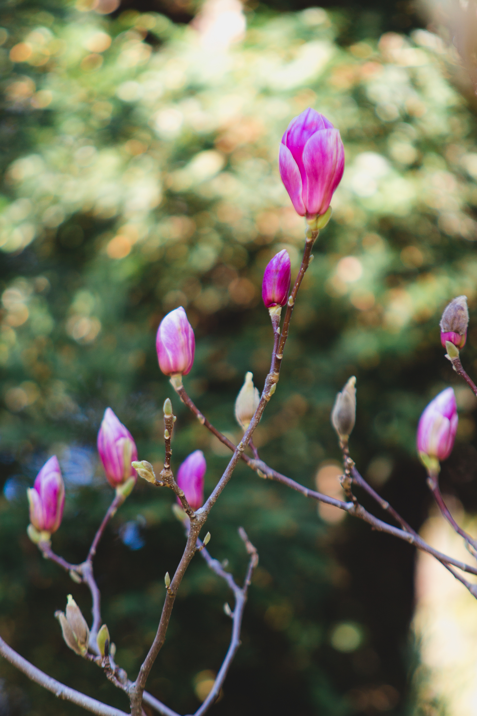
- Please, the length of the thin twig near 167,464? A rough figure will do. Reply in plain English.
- I'd put the thin twig near 167,464 at 8cm.
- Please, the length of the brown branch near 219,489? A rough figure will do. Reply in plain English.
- I'd put the brown branch near 219,489 at 34cm.
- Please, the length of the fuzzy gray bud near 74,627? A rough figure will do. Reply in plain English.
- I'd put the fuzzy gray bud near 74,627 at 4cm.
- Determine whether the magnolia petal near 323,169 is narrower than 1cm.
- Nope.
